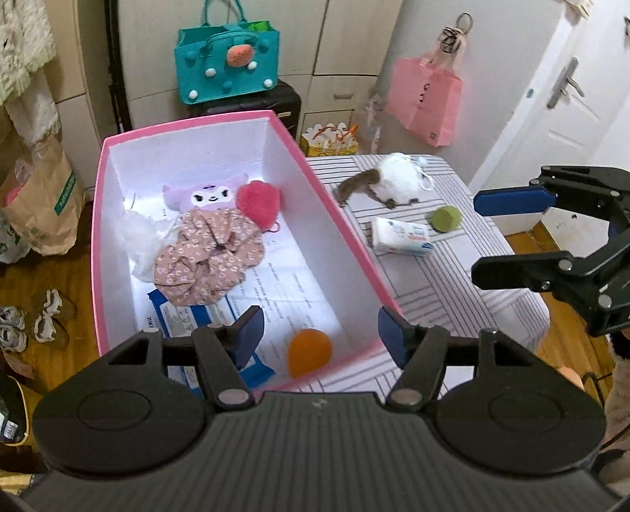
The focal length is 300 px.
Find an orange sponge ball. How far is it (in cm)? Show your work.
Location: (311, 347)
Edges: (287, 359), (331, 340)
Size in the image = √((331 − 287)² + (359 − 340)²) = 48 px
Physical size ≈ 4.4 cm
Distance = focal length × physical size / size in the image = 300 × 4.4 / 48 = 27.5 cm
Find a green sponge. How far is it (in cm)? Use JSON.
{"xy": [445, 219], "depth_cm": 40.2}
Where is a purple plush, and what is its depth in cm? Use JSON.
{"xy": [215, 194], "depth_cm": 32.1}
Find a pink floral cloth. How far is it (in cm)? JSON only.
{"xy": [197, 269], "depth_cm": 25.2}
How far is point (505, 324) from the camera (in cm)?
34.1
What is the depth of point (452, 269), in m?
0.38
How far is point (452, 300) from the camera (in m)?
0.35
